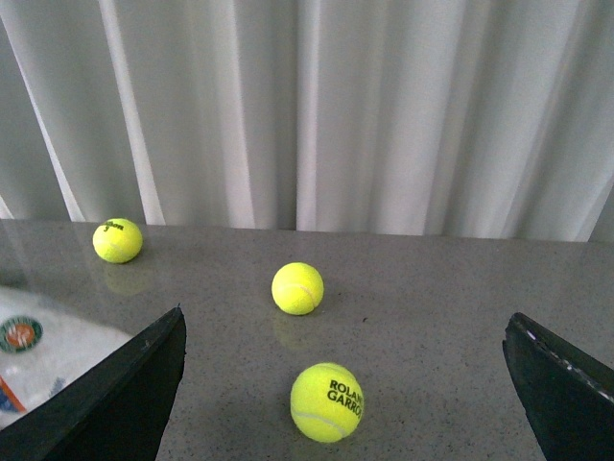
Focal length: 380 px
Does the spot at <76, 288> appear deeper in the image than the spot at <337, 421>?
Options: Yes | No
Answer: Yes
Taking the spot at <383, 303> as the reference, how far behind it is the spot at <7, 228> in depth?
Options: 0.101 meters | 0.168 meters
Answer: 0.168 meters
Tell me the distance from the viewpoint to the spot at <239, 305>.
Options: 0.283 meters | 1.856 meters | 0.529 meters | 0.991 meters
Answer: 0.529 meters
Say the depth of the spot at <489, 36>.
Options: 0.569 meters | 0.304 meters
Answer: 0.569 meters
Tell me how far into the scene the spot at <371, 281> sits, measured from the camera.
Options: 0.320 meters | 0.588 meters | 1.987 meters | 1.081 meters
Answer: 0.588 meters
